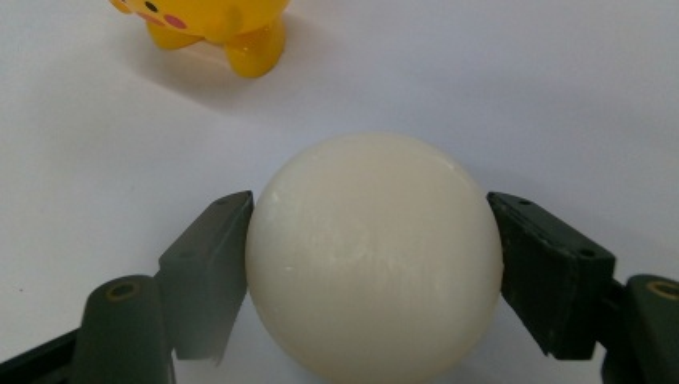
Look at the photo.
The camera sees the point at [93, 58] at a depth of 8.6 inches.
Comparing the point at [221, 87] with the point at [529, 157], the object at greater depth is the point at [221, 87].
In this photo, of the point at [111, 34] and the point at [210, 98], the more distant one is the point at [111, 34].
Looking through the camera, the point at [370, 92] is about 7.0 inches away.
